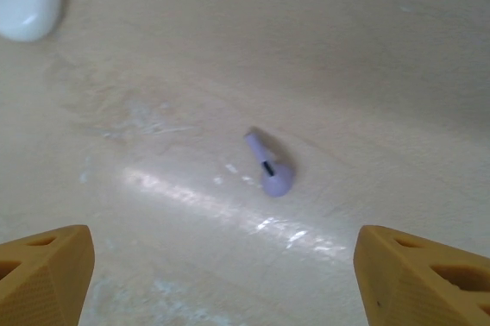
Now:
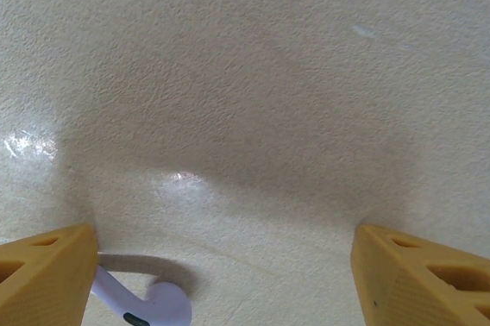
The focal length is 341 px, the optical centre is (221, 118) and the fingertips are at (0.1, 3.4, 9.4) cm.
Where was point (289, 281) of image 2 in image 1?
[359, 172]
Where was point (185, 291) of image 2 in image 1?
[291, 172]
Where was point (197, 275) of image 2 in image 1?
[300, 161]
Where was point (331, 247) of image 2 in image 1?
[387, 147]
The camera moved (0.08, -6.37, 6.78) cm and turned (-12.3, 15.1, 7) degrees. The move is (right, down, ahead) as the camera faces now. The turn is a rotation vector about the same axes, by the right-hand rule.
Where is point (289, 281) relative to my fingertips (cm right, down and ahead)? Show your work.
Match in image 1: (359, 172)
Lens distortion: small
Without the rotation = (359, 172) rotated by (12.3, -15.1, -7) degrees = (263, 86)
Disparity in y = 86 - 281 = -195 px
Pixels from centre = 86 - 118 = -32 px
Depth = (focal length * move down - pixels from centre * move ahead) / disparity = (341 * (-6.37) - (-32) * 6.78) / (-195) = (-2172.17 - (-216.96)) / (-195) = -1955.21 / (-195) = 10.0 cm
Right of the camera = (x - centre x) * depth / focal length = (289 - 221) * 10.0 / 341 = 2.0 cm
Down from the camera = (y - centre y) * depth / focal length = (281 - 118) * 10.0 / 341 = 4.8 cm
Offset = (right, down, depth) - fingertips = (2.0, 4.8, 10.0) - (0.1, 3.4, 9.4) = (1.9, 1.4, 0.6) cm
Is that point where the fingertips would close? maybe
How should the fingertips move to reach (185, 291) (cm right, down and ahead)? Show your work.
Match in image 1: (291, 172)
Lens distortion: small
Without the rotation = (291, 172) rotated by (12.3, -15.1, -7) degrees = (201, 95)
Disparity in y = 95 - 291 = -196 px
Pixels from centre = 95 - 118 = -23 px
Depth = (focal length * move down - pixels from centre * move ahead) / disparity = (341 * (-6.37) - (-23) * 6.78) / (-196) = (-2172.17 - (-155.94)) / (-196) = -2016.23 / (-196) = 10.3 cm
Right of the camera = (x - centre x) * depth / focal length = (185 - 221) * 10.3 / 341 = -1.1 cm
Down from the camera = (y - centre y) * depth / focal length = (291 - 118) * 10.3 / 341 = 5.2 cm
Offset = (right, down, depth) - fingertips = (-1.1, 5.2, 10.3) - (0.1, 3.4, 9.4) = (-1.2, 1.8, 0.9) cm
Is that point where the fingertips would close? no
